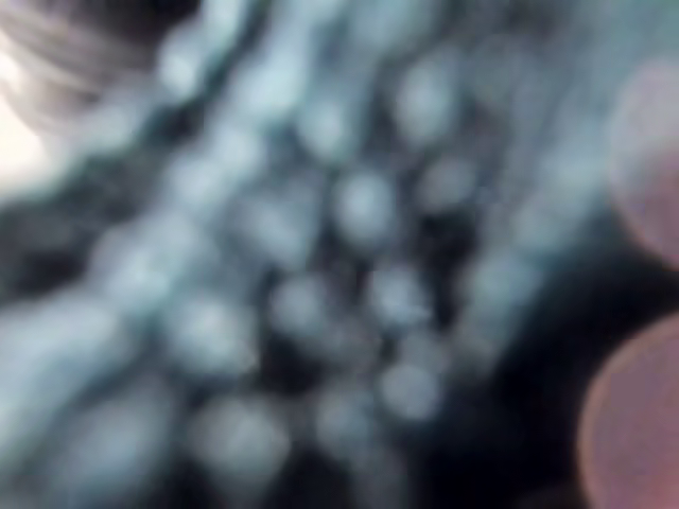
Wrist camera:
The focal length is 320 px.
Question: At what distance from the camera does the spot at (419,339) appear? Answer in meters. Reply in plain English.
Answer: In camera coordinates, the spot at (419,339) has a depth of 0.048 m.

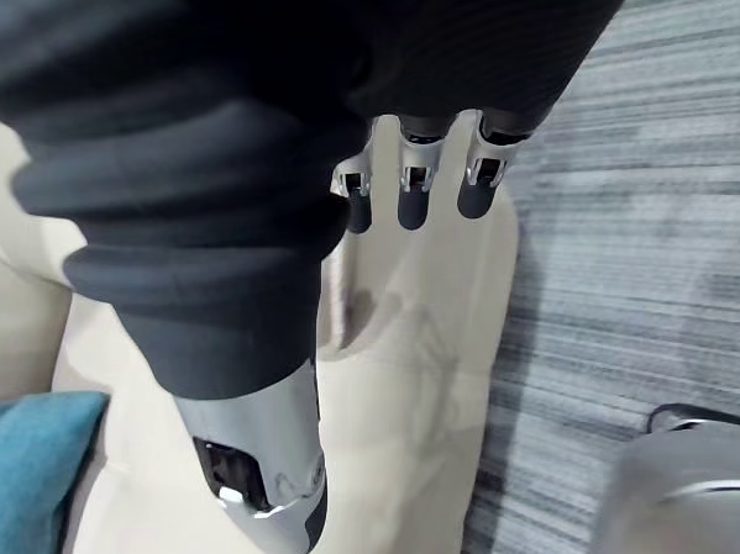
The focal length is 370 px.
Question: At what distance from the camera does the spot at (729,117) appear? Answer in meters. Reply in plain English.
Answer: In camera coordinates, the spot at (729,117) has a depth of 0.511 m.

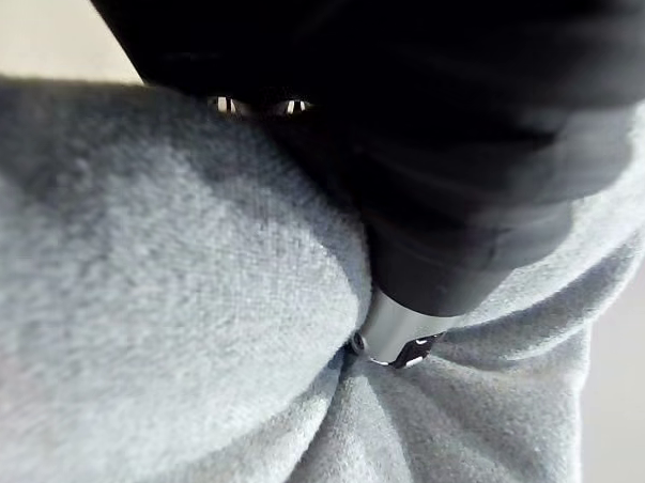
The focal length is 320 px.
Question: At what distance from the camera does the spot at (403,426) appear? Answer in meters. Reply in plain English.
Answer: In camera coordinates, the spot at (403,426) has a depth of 0.095 m.

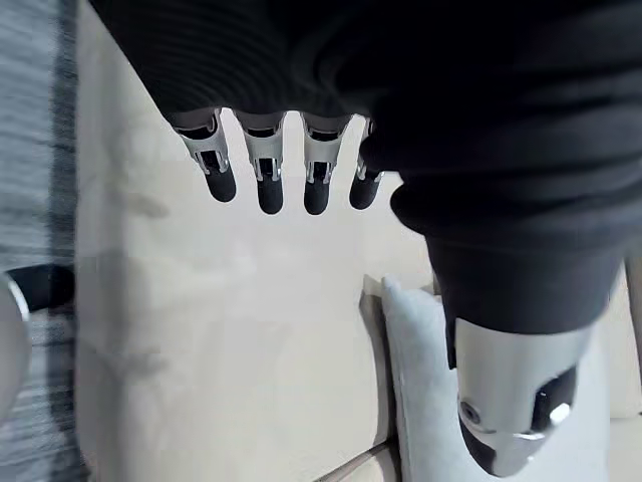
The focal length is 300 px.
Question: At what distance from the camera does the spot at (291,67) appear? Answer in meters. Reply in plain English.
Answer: In camera coordinates, the spot at (291,67) has a depth of 0.068 m.

